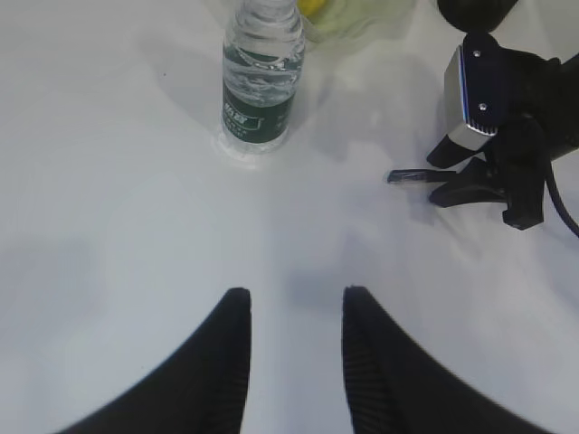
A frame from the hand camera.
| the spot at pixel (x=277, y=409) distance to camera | 32.8 cm. |
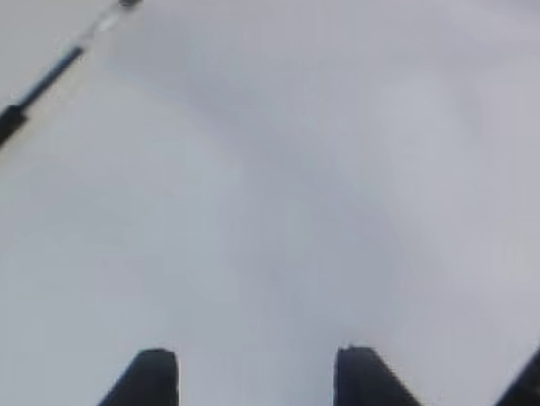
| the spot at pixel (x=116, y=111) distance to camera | 35.9 cm. |
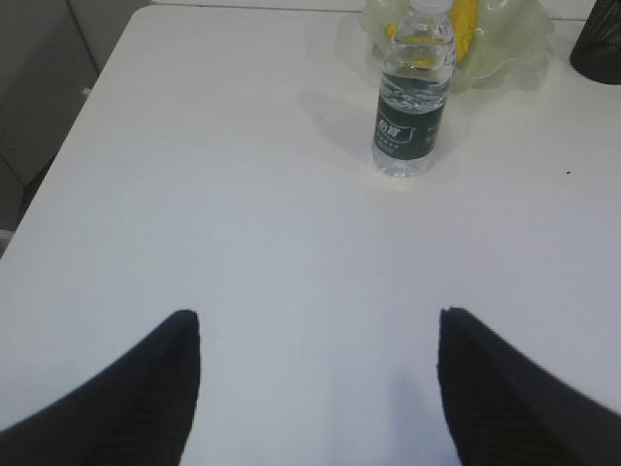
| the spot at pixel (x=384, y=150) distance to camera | 44.3 cm. |
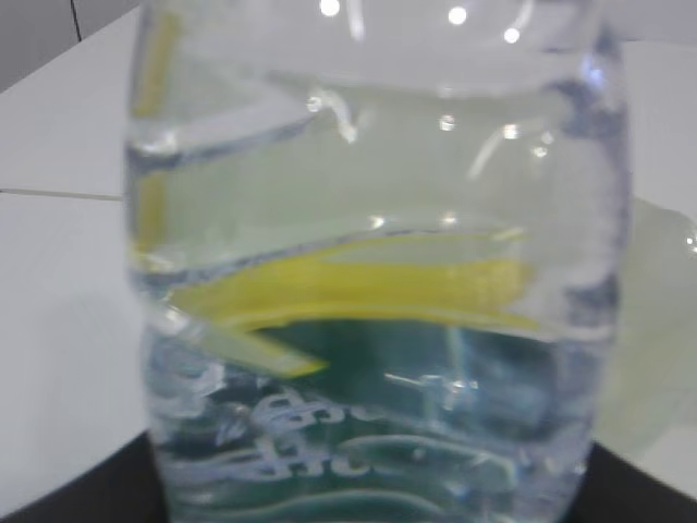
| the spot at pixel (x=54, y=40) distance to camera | 92.7 cm. |
